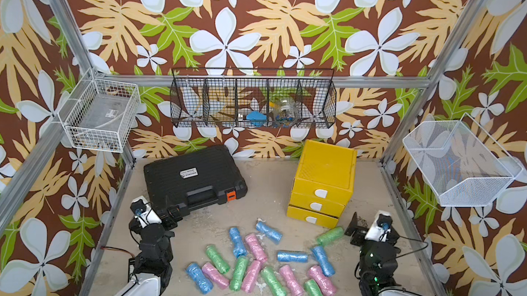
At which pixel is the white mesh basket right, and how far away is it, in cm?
(462, 164), 83.0 cm
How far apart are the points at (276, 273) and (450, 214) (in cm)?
60.7
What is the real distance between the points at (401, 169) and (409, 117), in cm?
22.8
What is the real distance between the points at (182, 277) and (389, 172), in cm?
103.6
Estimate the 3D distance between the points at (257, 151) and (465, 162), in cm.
75.4
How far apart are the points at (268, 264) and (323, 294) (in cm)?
19.7
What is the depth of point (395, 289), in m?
0.628
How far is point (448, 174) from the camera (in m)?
0.917
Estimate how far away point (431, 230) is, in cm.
97.5
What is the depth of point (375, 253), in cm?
66.2
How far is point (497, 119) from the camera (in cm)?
71.8
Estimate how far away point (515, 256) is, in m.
0.657
